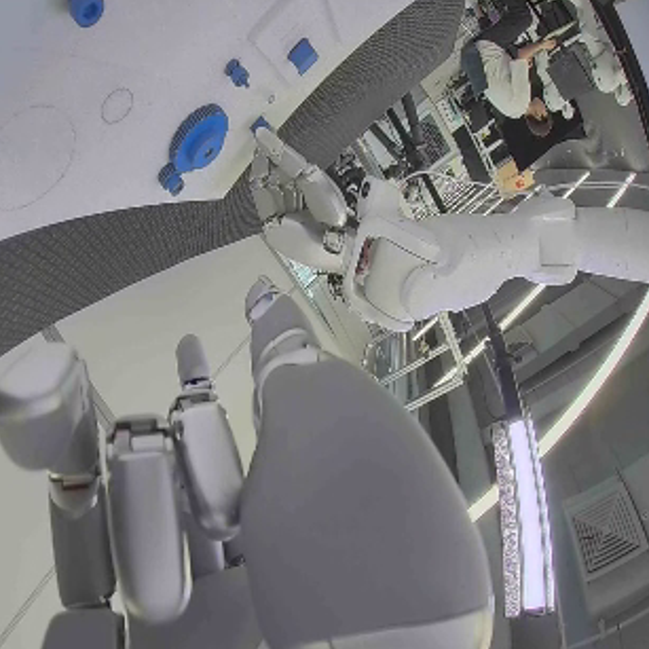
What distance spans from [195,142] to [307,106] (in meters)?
0.211

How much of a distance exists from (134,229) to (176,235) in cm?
11.3

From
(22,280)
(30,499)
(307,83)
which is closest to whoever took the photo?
(22,280)

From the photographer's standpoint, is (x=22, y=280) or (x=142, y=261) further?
(x=142, y=261)

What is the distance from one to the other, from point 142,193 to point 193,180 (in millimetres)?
76

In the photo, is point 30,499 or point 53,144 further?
point 30,499

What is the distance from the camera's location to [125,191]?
22.0cm

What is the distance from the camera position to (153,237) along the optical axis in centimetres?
34.1

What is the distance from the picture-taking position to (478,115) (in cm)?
391.3

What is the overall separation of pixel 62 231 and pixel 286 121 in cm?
30.2

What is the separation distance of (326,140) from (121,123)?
1.530ft

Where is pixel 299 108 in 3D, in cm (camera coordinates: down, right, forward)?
(-24.2, -2.6, 36.8)

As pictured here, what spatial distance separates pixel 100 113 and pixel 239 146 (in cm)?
21.2

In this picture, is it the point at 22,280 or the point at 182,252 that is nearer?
the point at 22,280

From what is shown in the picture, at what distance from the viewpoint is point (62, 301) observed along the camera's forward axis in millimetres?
242

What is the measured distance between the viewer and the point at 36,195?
129 mm

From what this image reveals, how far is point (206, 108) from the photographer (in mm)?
223

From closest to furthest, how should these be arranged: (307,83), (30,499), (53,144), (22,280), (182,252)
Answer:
(53,144), (22,280), (307,83), (182,252), (30,499)

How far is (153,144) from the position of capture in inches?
8.11

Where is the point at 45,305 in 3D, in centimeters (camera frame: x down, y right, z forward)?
(-3.3, -29.3, 21.5)

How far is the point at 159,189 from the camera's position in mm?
266

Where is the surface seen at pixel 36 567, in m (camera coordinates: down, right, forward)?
(0.642, -0.999, 0.502)

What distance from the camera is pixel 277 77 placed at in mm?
264
